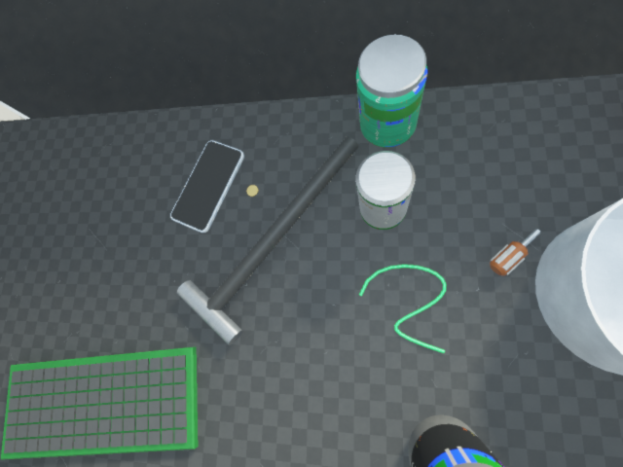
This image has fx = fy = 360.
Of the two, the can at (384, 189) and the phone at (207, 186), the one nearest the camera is the can.
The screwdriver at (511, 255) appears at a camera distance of 45.2 cm.
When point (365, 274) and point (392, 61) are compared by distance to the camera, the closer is point (392, 61).
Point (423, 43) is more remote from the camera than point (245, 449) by 34.9 cm.
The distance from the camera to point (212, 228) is 56.0 cm.
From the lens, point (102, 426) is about 50.0 cm away.
